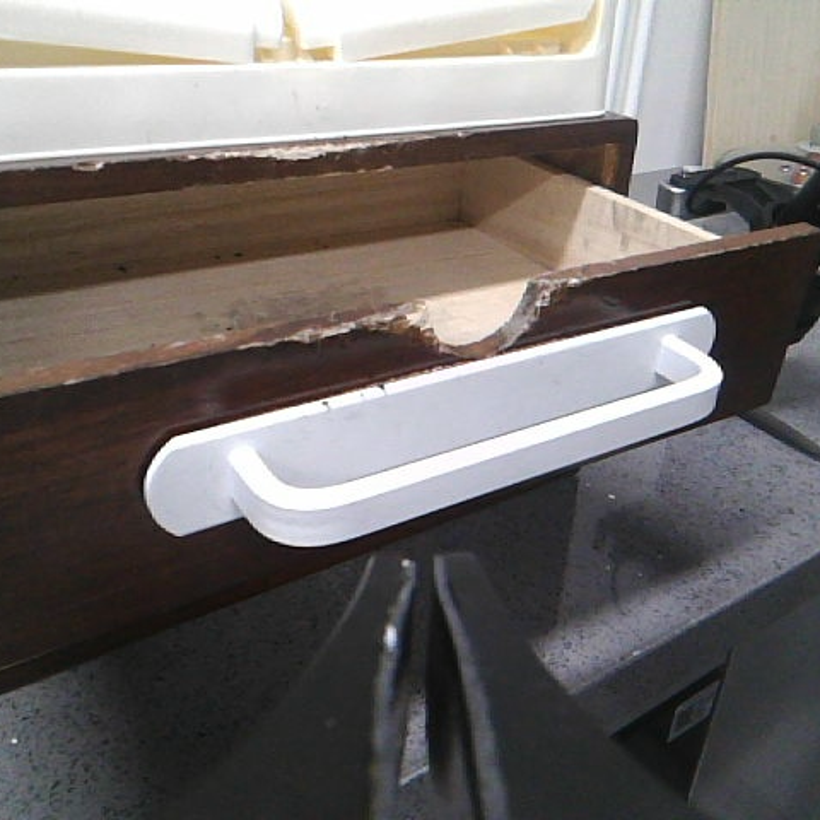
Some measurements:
What would a ruler say the long white round-cornered handle seen at x=332, y=470 is, lengthwise?
Answer: Roughly 18.0 centimeters at its longest.
In the real world, how wide is the long white round-cornered handle seen at x=332, y=470?
Answer: Just about 3.9 centimeters.
hey which is further back, the long white round-cornered handle seen at x=332, y=470 or the drawer
Answer: That's the drawer.
